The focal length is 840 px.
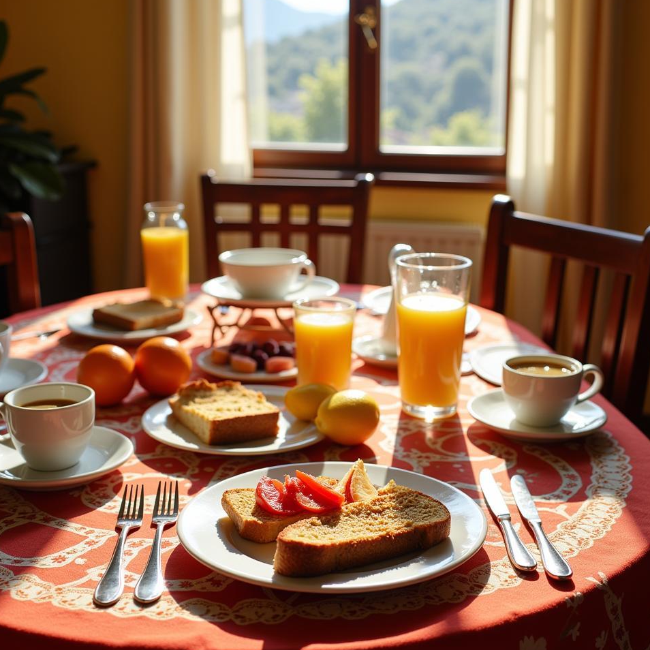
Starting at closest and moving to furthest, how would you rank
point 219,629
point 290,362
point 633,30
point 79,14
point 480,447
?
point 219,629
point 480,447
point 290,362
point 633,30
point 79,14

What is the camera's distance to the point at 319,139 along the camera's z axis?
3.61m

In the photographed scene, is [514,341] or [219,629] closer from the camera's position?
[219,629]

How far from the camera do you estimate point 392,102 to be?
353cm

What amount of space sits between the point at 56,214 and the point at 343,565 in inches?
115

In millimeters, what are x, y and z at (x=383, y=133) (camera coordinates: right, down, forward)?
(250, -810, 3555)

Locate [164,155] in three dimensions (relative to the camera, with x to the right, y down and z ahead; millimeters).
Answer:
(-651, -690, 3400)

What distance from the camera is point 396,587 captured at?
0.74 m

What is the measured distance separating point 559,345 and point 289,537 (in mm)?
2684

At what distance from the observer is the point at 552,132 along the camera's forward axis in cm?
312

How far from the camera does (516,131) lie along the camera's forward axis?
3181 millimetres

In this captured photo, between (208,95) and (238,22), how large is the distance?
12.0 inches

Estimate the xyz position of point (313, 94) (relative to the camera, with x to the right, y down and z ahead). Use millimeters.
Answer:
(-48, -988, 3591)

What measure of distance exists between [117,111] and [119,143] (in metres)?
0.14

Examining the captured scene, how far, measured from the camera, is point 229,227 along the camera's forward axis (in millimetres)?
2374

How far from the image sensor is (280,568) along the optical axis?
755 millimetres

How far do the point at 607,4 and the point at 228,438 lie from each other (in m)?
2.48

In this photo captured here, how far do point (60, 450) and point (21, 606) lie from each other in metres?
0.27

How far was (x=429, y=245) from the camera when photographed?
3.37 metres

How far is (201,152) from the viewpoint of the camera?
137 inches

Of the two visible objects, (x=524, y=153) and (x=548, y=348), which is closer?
(x=548, y=348)

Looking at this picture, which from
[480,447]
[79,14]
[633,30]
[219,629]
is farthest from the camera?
[79,14]

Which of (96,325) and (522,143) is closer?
(96,325)
